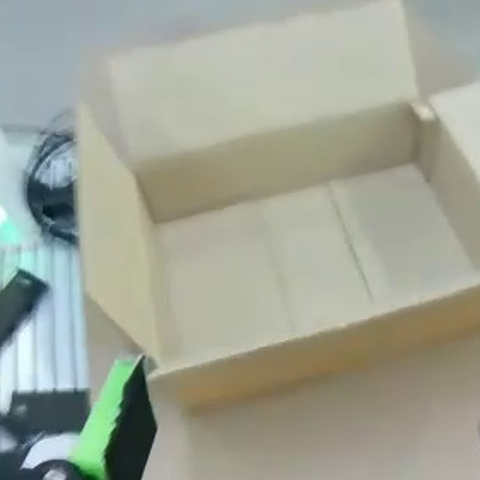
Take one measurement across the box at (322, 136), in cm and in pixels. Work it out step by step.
Physical size ~ 37.7 cm
Edges: (296, 15), (372, 360)
Size in pixels = sqrt((372 - 296)**2 + (360 - 15)**2) = 353 px
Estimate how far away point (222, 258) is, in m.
0.71
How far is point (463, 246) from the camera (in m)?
0.69
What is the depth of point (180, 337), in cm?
64.4
